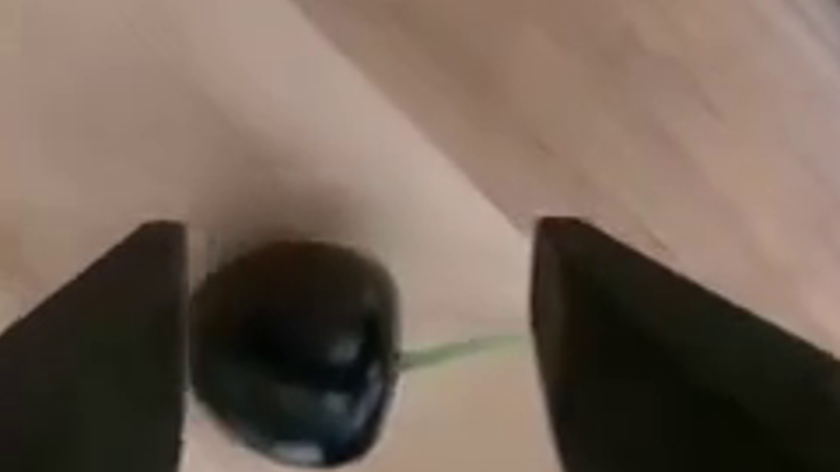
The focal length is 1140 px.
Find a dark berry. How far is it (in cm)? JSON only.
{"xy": [295, 347], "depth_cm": 12.1}
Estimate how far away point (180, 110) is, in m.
0.12
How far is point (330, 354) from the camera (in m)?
0.12
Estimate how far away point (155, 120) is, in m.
0.12
